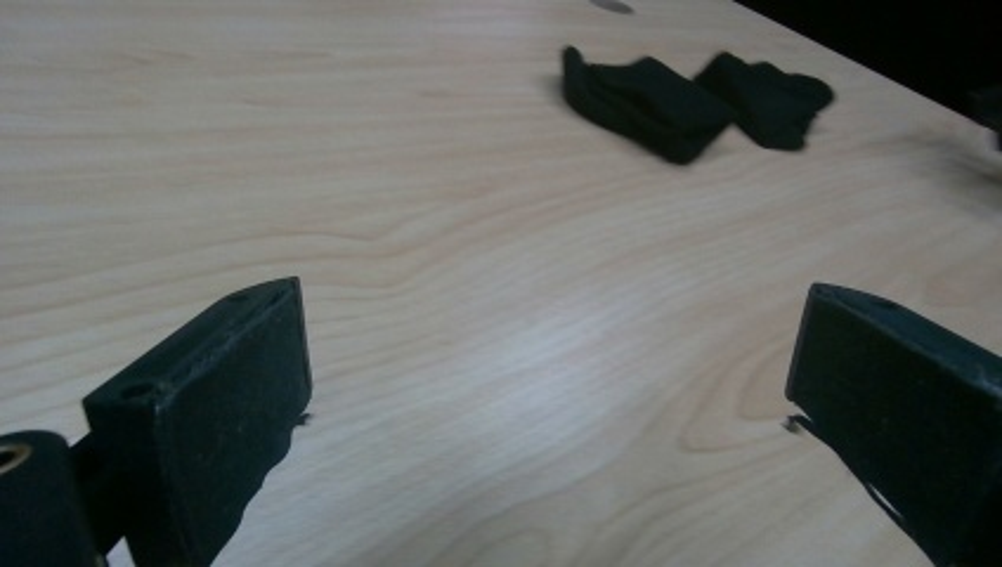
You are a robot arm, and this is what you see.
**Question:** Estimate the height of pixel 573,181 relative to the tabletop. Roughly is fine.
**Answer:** 0 cm

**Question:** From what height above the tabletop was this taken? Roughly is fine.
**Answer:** 13 cm

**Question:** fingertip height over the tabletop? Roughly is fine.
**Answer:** 5 cm

